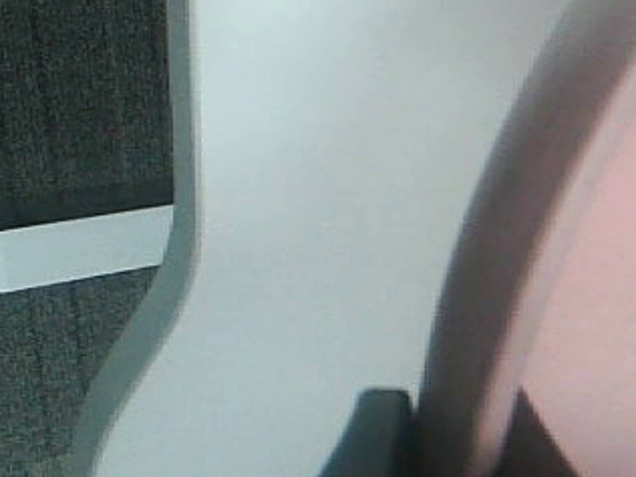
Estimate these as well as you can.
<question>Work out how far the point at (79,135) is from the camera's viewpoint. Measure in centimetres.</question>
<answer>97.5</answer>
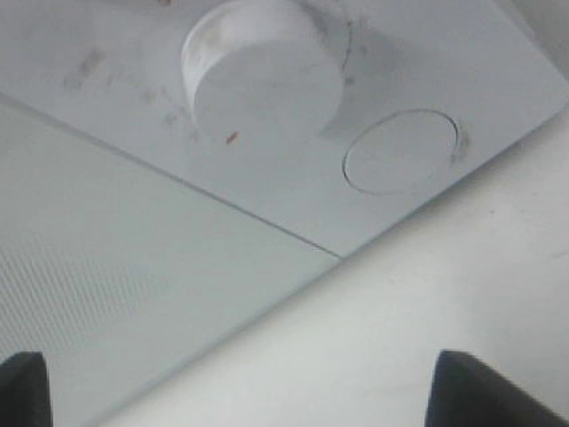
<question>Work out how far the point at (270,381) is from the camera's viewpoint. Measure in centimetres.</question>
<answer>26.3</answer>
